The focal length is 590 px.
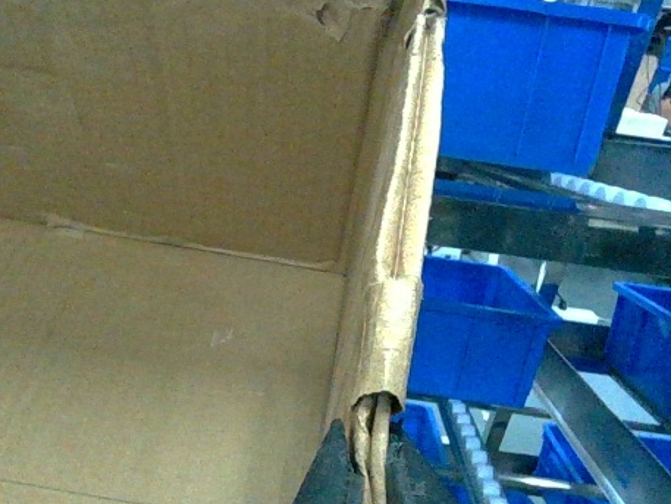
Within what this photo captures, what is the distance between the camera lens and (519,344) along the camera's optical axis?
0.917m

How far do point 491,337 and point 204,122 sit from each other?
0.739m

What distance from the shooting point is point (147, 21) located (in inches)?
8.99

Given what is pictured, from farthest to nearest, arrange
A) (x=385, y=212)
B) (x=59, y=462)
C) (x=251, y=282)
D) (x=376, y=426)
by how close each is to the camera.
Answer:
(x=251, y=282), (x=59, y=462), (x=385, y=212), (x=376, y=426)

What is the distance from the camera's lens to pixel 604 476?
2.769ft

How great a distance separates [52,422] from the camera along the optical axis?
0.859ft

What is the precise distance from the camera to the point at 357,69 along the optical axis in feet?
0.765

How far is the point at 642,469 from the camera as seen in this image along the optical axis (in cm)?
78.6

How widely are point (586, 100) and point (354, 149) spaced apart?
0.504 m

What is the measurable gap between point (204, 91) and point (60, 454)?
17.2cm

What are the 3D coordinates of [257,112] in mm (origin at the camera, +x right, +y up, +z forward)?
(-33, 59, 255)

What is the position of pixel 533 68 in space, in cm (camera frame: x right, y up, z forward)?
(21.3, 19.7, 66.3)

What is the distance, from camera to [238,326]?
12.01 inches

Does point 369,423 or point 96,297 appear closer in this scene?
point 369,423

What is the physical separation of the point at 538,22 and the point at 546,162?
14.9 centimetres

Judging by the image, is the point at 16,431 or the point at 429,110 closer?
the point at 429,110

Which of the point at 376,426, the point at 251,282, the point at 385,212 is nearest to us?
the point at 376,426

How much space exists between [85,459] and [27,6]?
7.44 inches

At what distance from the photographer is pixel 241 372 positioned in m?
0.288

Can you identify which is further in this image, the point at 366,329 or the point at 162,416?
the point at 162,416

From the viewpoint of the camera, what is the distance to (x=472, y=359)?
924 mm

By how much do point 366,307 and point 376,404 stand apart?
0.019 m

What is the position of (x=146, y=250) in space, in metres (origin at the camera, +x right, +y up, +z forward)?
(-0.108, 0.001, 0.331)
